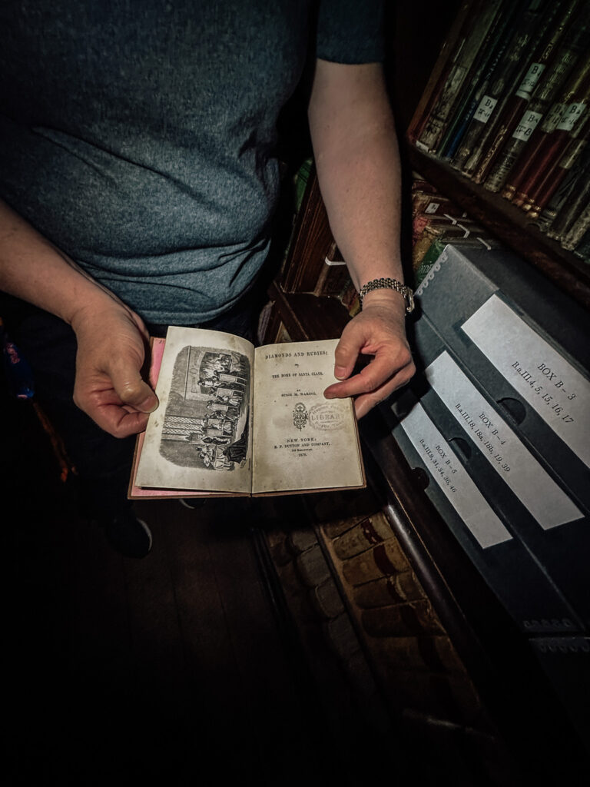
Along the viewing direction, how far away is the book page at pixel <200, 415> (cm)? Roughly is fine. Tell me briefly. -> It's roughly 36 cm from the lens.
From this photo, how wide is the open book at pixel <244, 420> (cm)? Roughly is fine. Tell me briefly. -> Around 20 cm, I'd say.
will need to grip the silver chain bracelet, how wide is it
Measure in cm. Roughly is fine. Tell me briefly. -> My estimate is 5 cm.
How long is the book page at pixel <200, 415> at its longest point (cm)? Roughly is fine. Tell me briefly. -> Maybe 15 cm.
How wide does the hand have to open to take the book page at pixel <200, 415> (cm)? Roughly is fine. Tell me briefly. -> Probably around 9 cm.
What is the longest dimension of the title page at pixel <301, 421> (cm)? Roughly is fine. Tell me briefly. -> I'd put the title page at pixel <301, 421> at 14 cm.
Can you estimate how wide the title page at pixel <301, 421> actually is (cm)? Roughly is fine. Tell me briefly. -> 10 cm wide.
